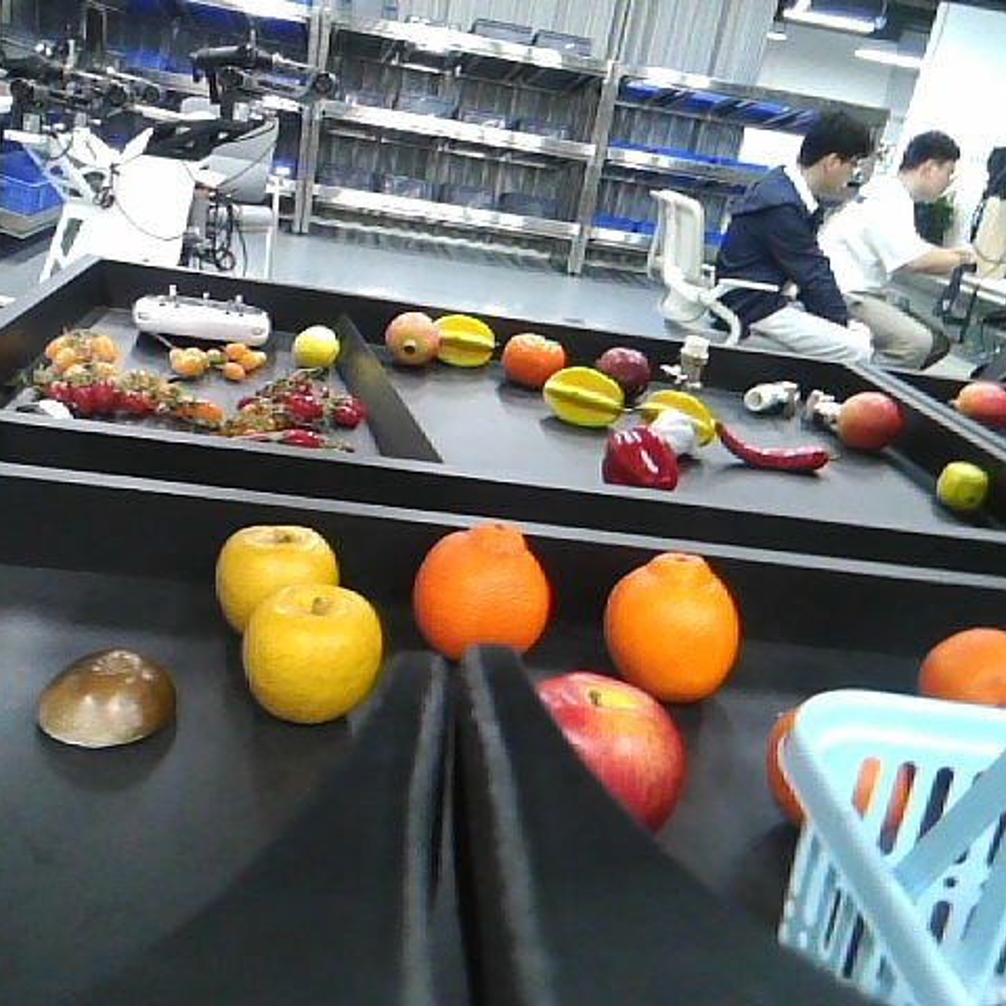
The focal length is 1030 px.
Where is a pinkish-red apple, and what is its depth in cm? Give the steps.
Location: (615, 738)
Endpoints: (574, 673), (676, 800)
Size in the image = √((676 - 574)² + (800 - 673)²) = 163 px
Actual size ≈ 8.2 cm
Distance = focal length × actual size / size in the image = 1030 × 8.2 / 163 = 51.8 cm
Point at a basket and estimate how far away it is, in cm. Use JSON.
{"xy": [856, 724], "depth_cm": 42.9}
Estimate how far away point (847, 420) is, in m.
1.380
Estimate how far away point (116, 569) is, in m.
0.757
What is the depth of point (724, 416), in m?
1.455
